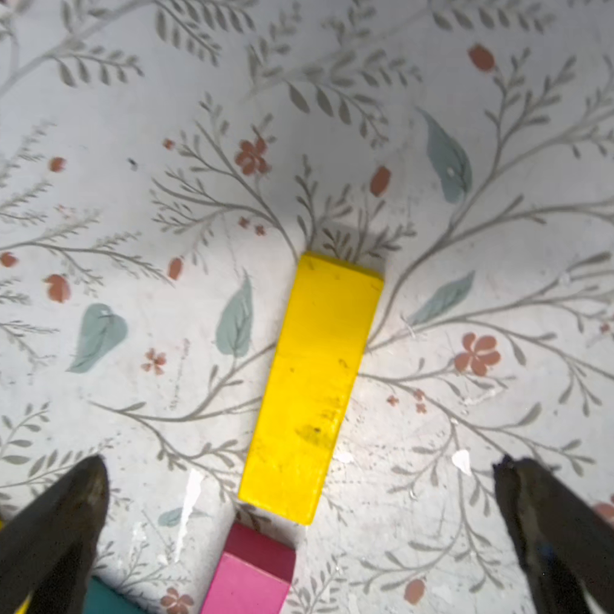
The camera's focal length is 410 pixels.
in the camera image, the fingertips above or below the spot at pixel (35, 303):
Below
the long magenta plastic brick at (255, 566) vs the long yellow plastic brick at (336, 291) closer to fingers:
The long yellow plastic brick
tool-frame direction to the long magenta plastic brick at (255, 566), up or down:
Down
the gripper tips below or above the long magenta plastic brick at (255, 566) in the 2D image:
Above
